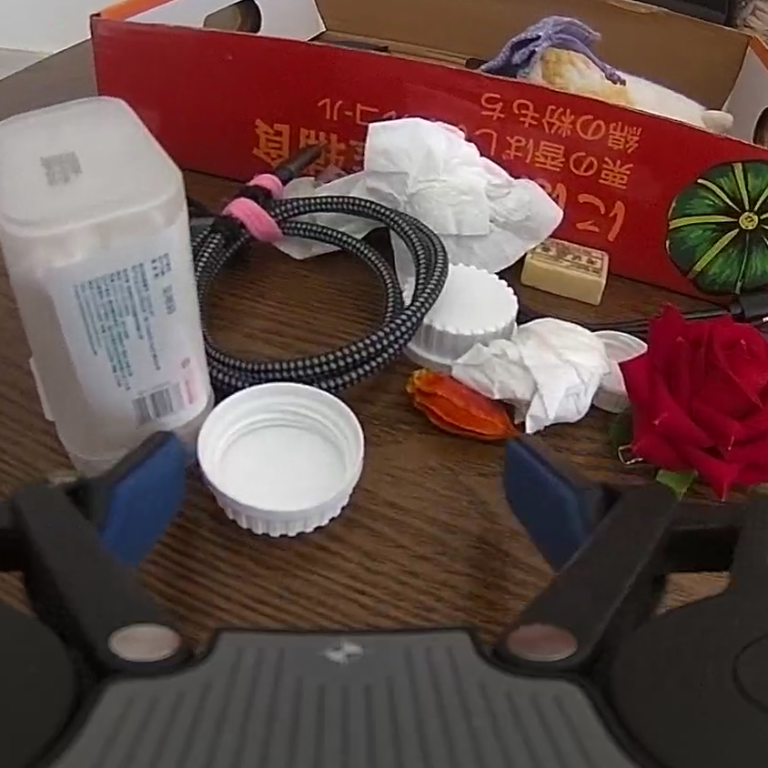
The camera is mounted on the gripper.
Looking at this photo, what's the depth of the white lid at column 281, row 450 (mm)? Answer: Looks like 164 millimeters.
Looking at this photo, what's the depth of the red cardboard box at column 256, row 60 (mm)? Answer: Looks like 257 millimeters.
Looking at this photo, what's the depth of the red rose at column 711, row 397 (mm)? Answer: Looks like 164 millimeters.
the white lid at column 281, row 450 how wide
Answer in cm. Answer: Just about 4.0 centimeters.
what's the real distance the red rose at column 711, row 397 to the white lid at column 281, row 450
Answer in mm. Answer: Around 116 millimeters, point to point.
